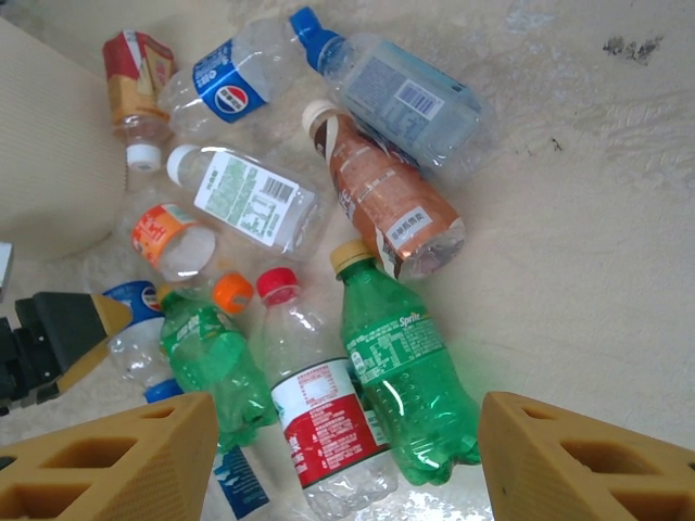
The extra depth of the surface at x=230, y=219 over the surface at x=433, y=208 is 0.088 meters.
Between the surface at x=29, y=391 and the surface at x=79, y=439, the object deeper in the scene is the surface at x=29, y=391.
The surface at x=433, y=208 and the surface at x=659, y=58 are 0.174 meters apart.
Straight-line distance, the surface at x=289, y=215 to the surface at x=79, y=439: 0.261 meters.
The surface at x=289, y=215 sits 0.324 meters from the camera.
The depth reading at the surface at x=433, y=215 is 0.258 meters.
